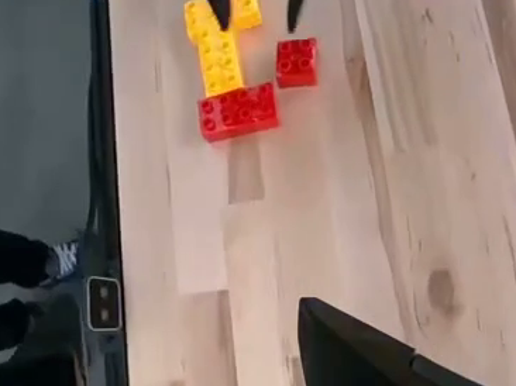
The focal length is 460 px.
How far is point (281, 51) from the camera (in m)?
0.367
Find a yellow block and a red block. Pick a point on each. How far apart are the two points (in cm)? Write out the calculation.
Yellow block: pixel (217, 51), depth ≈ 38.8 cm
Red block: pixel (296, 51), depth ≈ 36.6 cm
Offset across the image ≈ 6.3 cm
Depth offset = 38.8 - 36.6 = 2.2 cm
Distance = √(offset across the image² + depth offset²) = √(6.3² + 2.2²) = 6.7 cm
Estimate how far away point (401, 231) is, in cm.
33.7
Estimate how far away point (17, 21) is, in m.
1.683
